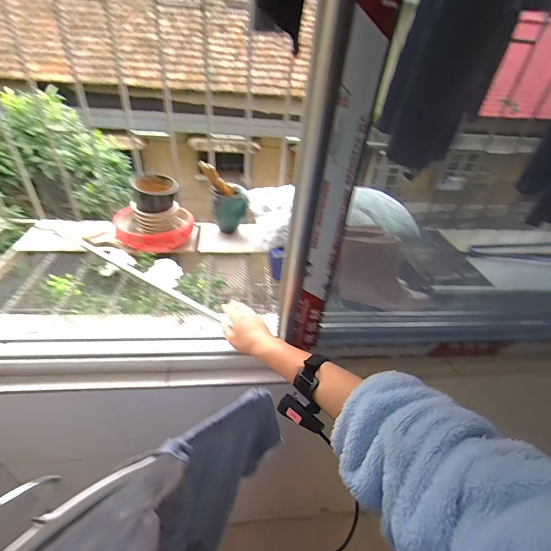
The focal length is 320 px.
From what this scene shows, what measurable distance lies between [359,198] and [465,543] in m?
0.80

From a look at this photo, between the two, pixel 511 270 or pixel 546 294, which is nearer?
pixel 546 294

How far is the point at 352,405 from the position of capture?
37.5 centimetres

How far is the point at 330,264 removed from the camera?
0.48 m

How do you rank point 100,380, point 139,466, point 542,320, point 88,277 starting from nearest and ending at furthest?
point 139,466, point 100,380, point 542,320, point 88,277

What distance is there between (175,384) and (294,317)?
0.866 feet

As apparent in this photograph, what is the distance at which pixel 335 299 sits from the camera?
0.82 m

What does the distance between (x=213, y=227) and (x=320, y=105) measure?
2.404 ft

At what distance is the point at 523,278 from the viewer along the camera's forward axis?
3.420 feet

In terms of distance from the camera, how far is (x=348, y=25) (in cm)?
30.8

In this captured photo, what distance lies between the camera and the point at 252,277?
2.925 feet

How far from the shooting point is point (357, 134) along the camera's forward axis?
365 mm

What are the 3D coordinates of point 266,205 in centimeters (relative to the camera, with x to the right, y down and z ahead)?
(-2.5, -20.2, 93.0)

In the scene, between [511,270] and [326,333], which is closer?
[326,333]

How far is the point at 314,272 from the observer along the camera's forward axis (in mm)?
490

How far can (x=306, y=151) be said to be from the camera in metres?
0.41

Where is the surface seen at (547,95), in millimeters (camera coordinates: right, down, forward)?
(795, -525, 938)

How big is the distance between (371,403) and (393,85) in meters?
1.24

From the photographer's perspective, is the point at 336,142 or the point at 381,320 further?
the point at 381,320

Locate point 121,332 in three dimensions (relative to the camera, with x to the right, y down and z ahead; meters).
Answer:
(-0.334, 0.124, 0.694)

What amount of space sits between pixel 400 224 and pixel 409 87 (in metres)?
0.53

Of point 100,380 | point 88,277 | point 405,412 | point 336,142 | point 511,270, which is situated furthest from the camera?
point 511,270

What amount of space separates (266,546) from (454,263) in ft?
3.62
